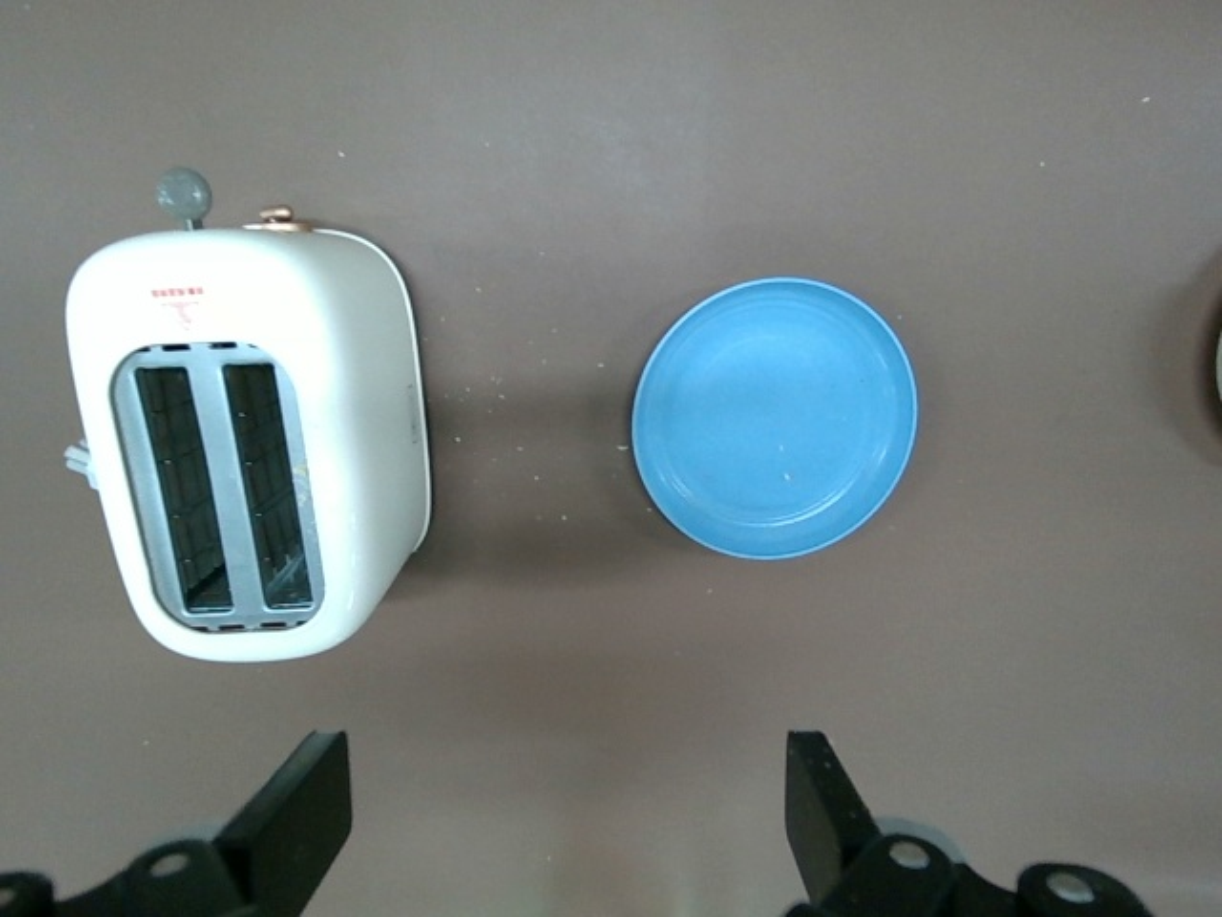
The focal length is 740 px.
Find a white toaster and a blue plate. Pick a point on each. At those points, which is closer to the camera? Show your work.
White toaster: pixel (249, 449), depth: about 37.5 cm
Blue plate: pixel (776, 415), depth: about 52.9 cm
Compare the depths: 37.5 < 52.9
Closer to the camera: white toaster
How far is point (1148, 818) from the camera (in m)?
0.64
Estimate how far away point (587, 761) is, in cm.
60.7
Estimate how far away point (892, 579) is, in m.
0.57
